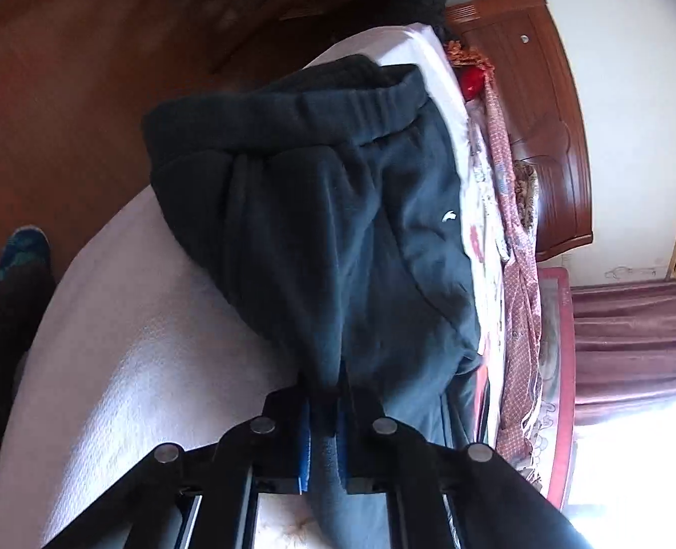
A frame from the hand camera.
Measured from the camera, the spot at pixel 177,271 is ten centimetres away.
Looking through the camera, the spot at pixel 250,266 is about eleven centimetres away.
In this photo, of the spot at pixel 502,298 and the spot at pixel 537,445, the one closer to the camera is the spot at pixel 502,298.
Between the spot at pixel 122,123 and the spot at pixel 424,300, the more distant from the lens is the spot at pixel 122,123.
